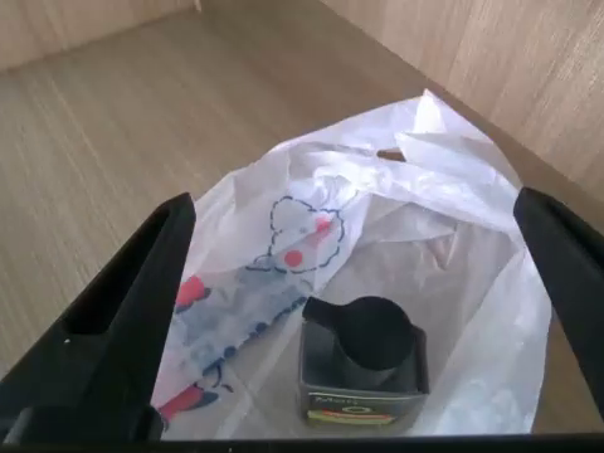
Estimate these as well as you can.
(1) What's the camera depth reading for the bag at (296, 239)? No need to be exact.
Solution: 330 mm
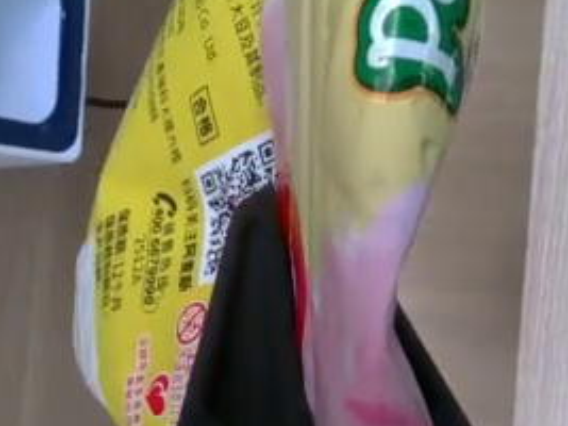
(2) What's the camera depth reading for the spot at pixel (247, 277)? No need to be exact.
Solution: 94 mm
